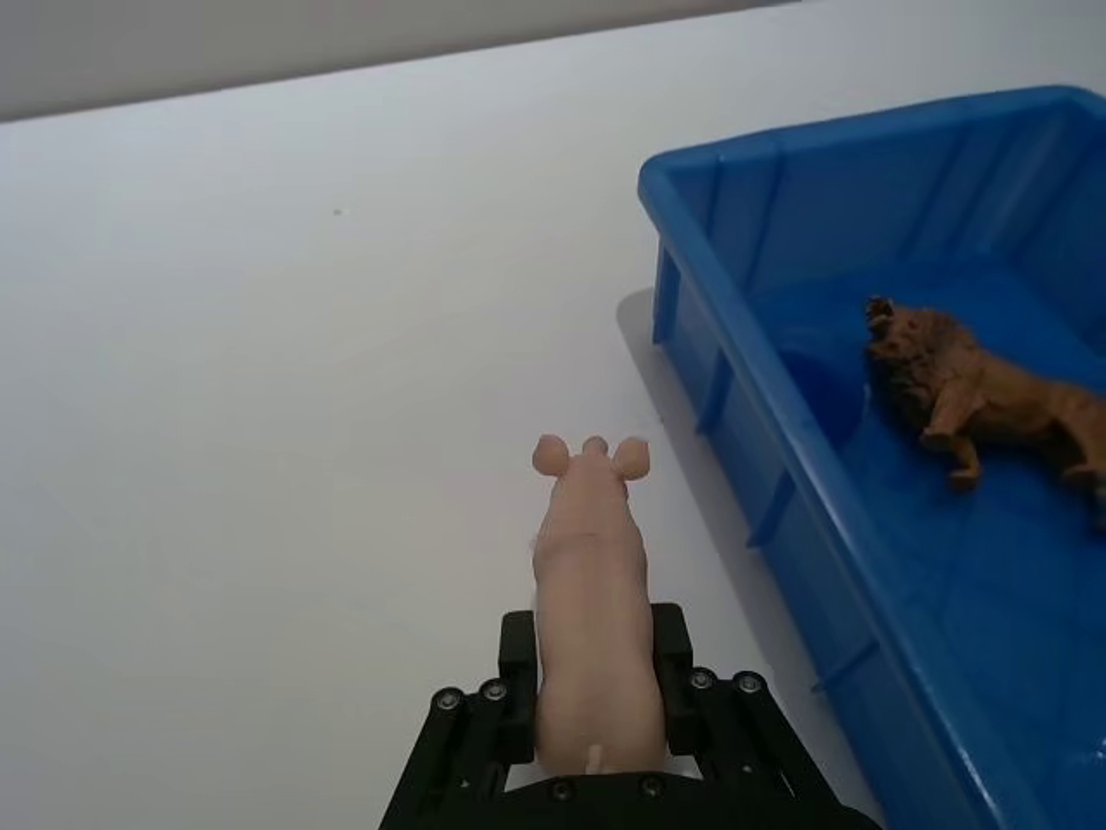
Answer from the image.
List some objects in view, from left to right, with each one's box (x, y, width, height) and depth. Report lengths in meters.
- blue plastic bin: [639, 88, 467, 742], 0.200 m
- brown lion figurine: [866, 297, 240, 234], 0.225 m

